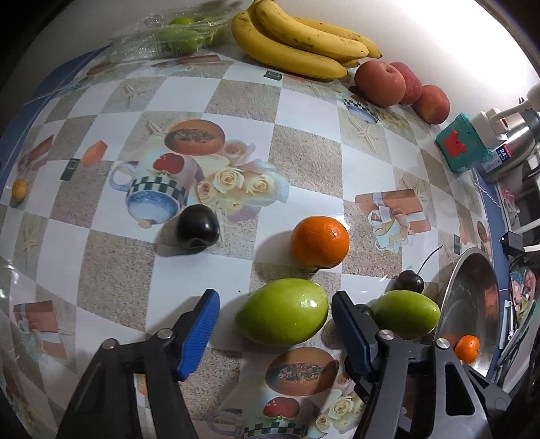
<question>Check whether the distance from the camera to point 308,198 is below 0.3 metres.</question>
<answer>yes</answer>
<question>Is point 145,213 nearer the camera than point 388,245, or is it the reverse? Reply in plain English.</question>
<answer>When point 145,213 and point 388,245 are compared by distance to the camera, the closer is point 145,213.</answer>
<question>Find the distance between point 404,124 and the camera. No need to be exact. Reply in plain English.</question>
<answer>Relative to the camera, point 404,124 sits at a depth of 0.23 metres.</answer>
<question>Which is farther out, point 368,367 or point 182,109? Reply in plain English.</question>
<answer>Measured from the camera, the farther of point 368,367 and point 182,109 is point 182,109.</answer>
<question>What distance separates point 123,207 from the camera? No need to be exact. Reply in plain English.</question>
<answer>From where the picture was taken, point 123,207 is about 0.13 metres away.</answer>
